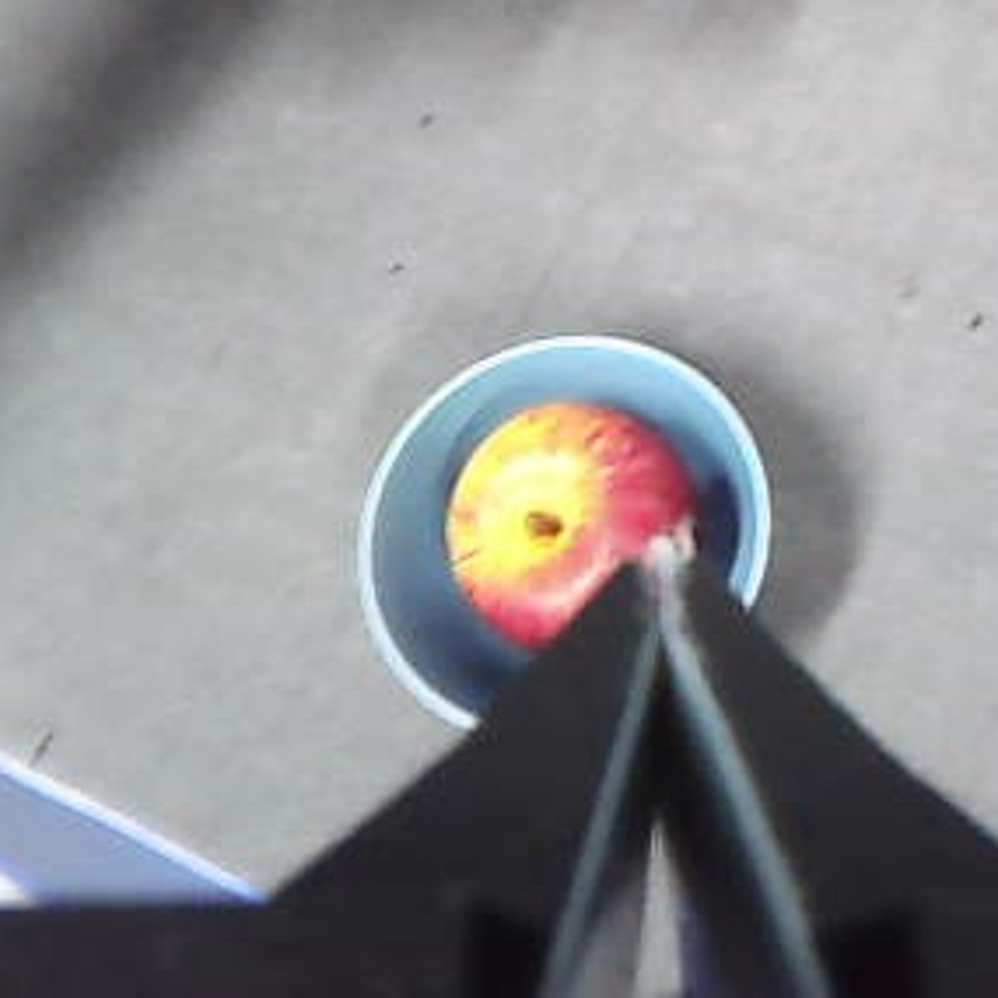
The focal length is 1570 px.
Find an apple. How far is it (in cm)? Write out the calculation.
Position in the image: (565, 491)
Edge pixels: (457, 574), (667, 441)
Size in pixels = √((667 - 457)² + (574 - 441)²) = 249 px
Actual size ≈ 7.2 cm
Distance from the camera = focal length · actual size / size in pixels = 1570 · 7.2 / 249 = 45.4 cm
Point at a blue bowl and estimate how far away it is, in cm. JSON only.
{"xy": [442, 649], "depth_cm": 46.1}
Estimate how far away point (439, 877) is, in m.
0.080
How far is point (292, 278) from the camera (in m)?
0.570
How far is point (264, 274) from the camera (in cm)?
57.3
